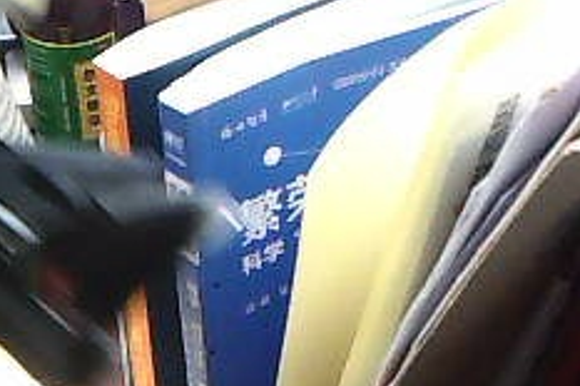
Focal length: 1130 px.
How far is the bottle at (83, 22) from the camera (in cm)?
64.3
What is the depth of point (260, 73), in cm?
39.2
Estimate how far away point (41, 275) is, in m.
0.287
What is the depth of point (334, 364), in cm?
32.9
